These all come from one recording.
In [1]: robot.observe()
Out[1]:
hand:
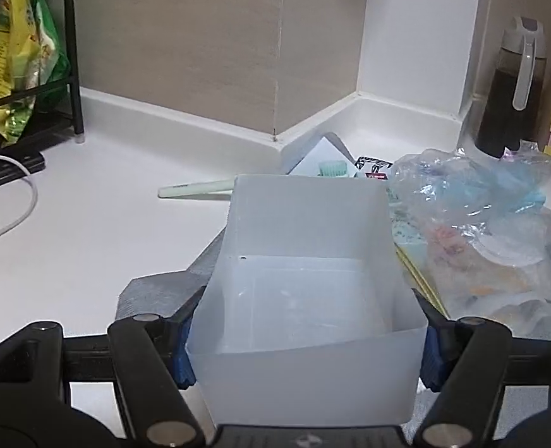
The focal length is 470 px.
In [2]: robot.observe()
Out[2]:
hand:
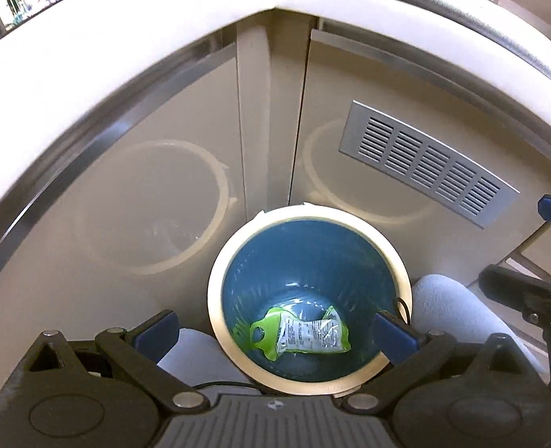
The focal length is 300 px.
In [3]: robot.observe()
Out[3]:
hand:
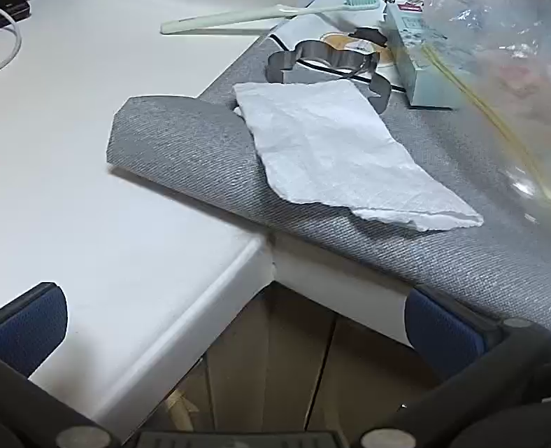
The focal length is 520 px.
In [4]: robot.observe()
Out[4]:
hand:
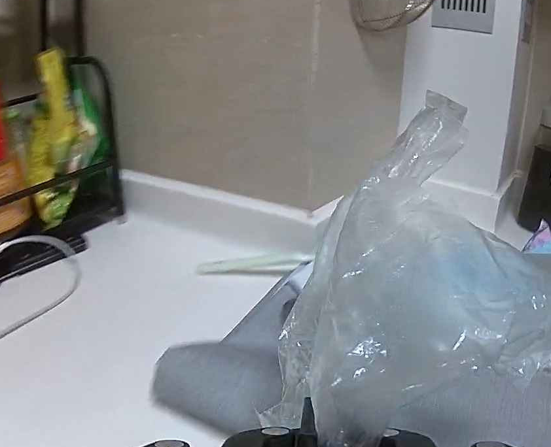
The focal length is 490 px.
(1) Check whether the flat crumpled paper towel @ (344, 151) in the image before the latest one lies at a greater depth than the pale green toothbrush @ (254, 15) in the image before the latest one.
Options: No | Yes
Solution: No
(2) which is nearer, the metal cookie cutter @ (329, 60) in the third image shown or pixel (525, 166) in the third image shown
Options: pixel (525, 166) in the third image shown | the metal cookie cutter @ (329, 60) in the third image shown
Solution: pixel (525, 166) in the third image shown
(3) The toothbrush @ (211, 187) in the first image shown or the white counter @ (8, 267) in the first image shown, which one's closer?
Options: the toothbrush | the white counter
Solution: the white counter
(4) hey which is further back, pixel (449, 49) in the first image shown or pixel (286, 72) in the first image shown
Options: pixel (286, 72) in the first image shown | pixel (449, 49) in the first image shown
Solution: pixel (449, 49) in the first image shown
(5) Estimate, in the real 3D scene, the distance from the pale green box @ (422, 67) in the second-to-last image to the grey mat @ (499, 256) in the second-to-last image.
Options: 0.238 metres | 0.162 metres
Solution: 0.162 metres
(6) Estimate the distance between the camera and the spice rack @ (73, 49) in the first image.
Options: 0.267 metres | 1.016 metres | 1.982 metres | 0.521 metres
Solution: 0.521 metres
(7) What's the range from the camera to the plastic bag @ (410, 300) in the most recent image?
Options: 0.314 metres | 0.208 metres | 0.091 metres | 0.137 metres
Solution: 0.137 metres
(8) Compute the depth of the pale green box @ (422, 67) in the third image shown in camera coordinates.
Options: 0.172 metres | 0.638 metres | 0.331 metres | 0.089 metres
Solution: 0.331 metres
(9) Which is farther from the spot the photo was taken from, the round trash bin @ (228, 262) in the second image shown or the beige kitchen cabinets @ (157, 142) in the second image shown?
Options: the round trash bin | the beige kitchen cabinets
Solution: the round trash bin
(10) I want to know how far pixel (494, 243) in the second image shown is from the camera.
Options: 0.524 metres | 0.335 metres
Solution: 0.335 metres
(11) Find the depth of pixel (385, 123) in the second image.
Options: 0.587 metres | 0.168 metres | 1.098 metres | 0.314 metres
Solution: 0.314 metres
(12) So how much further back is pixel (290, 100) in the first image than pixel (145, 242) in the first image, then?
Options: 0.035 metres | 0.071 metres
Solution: 0.071 metres
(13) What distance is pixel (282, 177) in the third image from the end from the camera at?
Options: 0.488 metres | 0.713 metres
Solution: 0.488 metres
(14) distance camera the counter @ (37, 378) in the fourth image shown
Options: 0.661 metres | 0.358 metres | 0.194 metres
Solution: 0.358 metres
